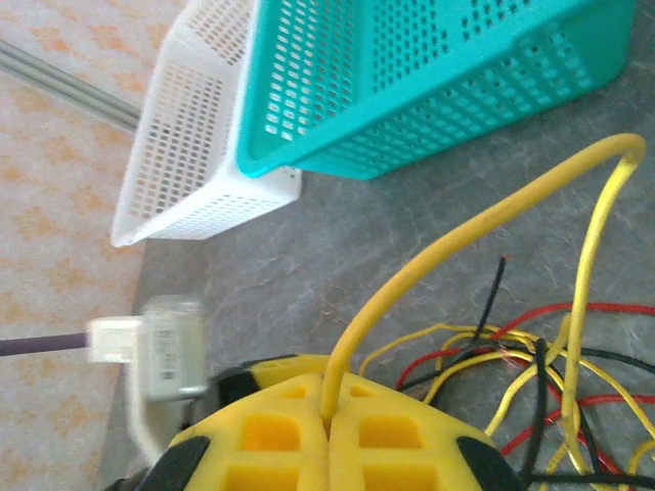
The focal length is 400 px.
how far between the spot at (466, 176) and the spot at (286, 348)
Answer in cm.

20.9 centimetres.

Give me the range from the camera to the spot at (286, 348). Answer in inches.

14.0 inches.

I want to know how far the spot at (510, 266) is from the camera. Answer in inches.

9.3 inches.

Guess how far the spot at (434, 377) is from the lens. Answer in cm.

24.9 centimetres.

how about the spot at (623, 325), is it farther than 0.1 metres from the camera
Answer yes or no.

Yes.

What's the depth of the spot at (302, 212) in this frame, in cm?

39.7 centimetres.

